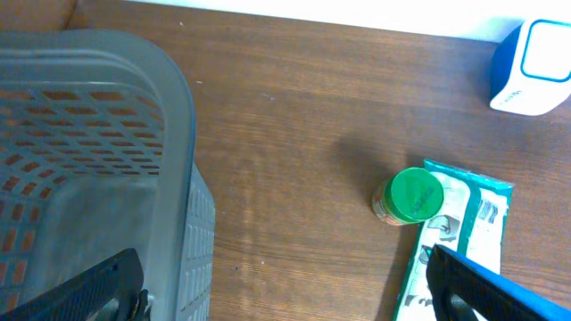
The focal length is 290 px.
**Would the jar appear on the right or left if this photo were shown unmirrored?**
Right.

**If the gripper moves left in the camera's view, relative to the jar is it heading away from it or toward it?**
Away from it.

